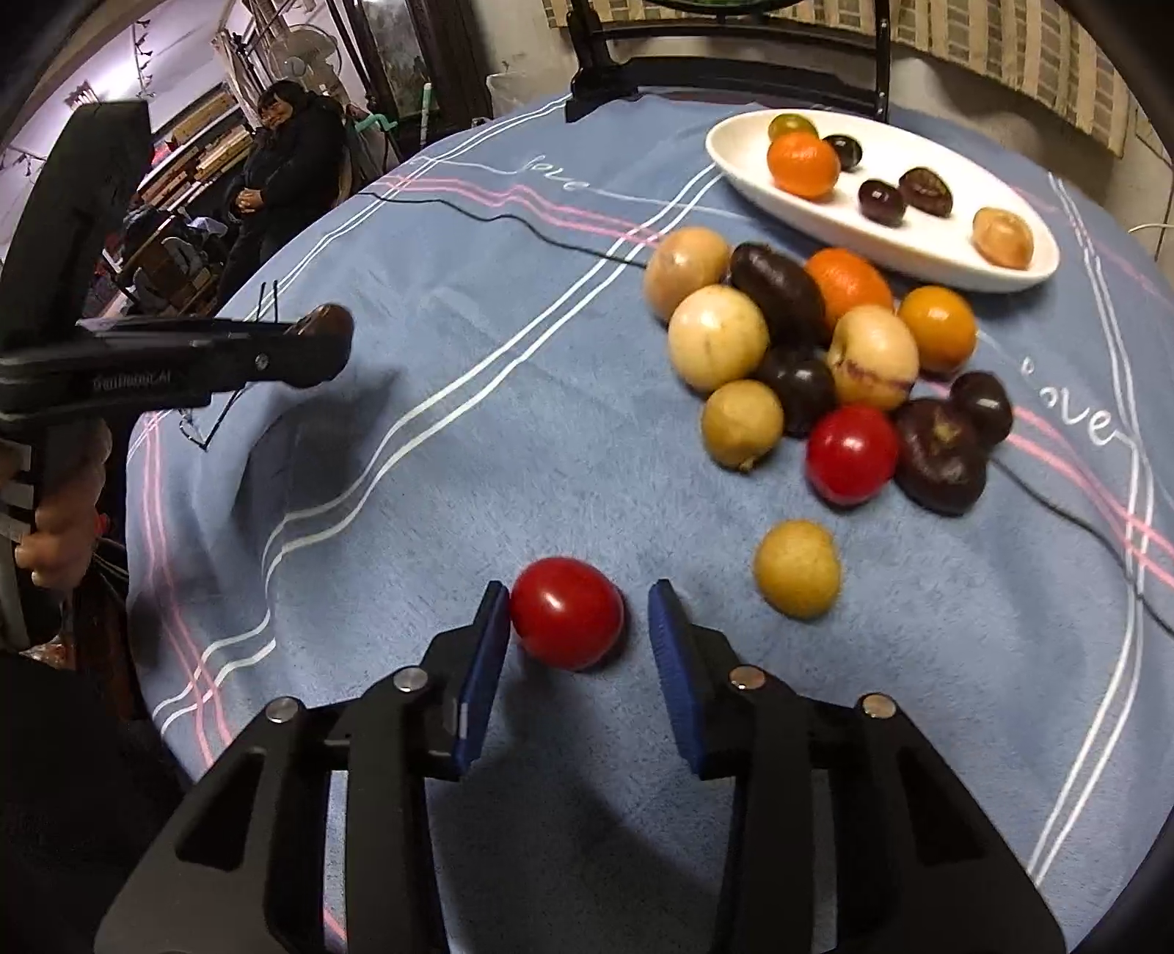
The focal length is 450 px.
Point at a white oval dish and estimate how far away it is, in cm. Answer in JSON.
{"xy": [742, 158], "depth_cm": 24.3}
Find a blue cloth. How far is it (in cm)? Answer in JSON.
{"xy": [456, 470], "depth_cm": 17.0}
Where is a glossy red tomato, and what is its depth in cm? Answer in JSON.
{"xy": [567, 613], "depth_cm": 11.2}
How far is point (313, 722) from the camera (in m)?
0.065
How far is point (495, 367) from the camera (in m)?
0.199
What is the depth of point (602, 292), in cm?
21.2
